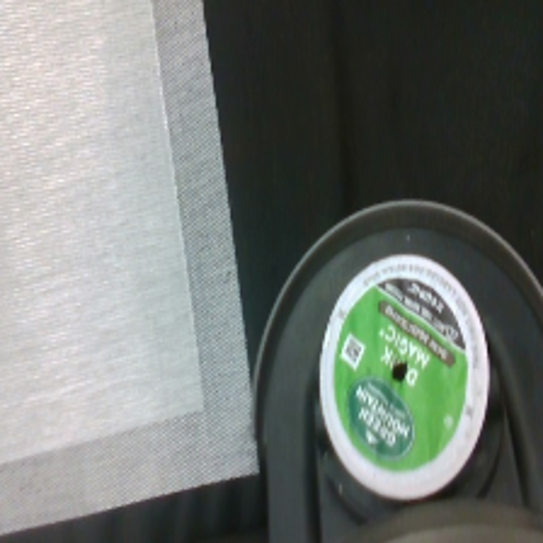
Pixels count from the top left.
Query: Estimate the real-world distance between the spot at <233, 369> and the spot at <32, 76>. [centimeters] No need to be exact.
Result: My estimate is 23 centimeters.
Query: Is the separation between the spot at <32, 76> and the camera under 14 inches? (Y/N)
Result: N.
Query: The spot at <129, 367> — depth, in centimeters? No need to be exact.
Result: Looks like 50 centimeters.
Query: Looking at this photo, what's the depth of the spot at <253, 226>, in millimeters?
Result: Its depth is about 479 millimeters.
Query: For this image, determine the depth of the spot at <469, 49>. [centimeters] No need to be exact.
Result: The camera is 45 centimeters from the spot at <469, 49>.
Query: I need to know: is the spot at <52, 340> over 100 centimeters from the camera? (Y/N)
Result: N.
